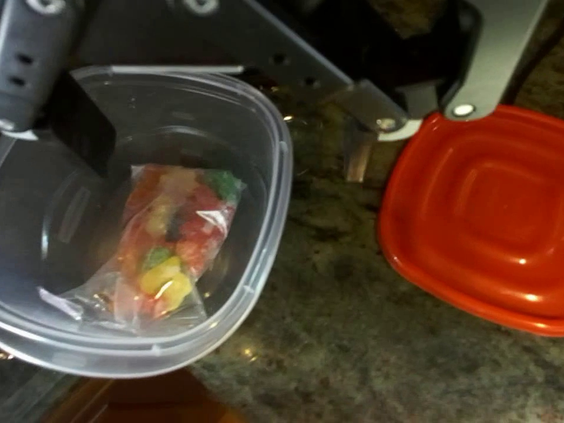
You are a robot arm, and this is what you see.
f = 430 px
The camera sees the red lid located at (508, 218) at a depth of 0.28 m.
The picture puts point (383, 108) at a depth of 0.11 m.
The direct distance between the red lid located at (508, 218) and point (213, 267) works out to 0.20 m.
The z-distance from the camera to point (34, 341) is 0.20 m.
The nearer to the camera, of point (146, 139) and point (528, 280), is point (528, 280).
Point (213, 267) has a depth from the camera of 0.28 m.
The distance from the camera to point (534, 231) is 0.27 m.
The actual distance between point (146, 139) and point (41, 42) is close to 0.24 m.
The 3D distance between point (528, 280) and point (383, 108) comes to 0.21 m.
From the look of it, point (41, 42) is 0.08 m from the camera.
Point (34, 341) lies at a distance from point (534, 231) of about 0.29 m.
